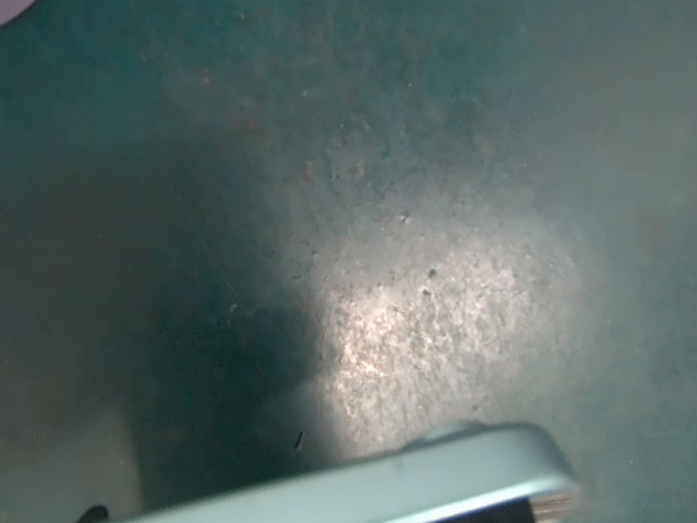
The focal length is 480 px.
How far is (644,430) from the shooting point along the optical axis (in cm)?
18.2

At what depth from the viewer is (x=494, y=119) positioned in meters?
0.15

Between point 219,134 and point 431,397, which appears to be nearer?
point 219,134

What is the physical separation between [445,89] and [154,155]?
8.3 cm

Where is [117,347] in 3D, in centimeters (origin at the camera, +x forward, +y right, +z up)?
(12.3, -6.4, -2.2)

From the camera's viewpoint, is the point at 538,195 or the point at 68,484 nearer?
the point at 68,484

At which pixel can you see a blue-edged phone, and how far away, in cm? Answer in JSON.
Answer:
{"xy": [272, 522], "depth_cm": 4.7}

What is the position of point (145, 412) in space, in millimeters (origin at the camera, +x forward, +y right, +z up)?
(127, -58, -40)

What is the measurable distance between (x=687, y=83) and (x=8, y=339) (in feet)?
0.70

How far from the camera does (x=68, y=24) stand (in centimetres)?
10.9

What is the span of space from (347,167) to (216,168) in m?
0.04

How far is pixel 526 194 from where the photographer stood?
0.15 meters

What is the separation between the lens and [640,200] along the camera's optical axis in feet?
0.55

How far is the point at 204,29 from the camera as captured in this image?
0.390 feet

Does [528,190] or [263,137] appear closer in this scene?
[263,137]

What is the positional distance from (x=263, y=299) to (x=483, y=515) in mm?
75

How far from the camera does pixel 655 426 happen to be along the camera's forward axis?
0.601 ft

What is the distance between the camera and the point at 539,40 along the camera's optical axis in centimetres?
14.8
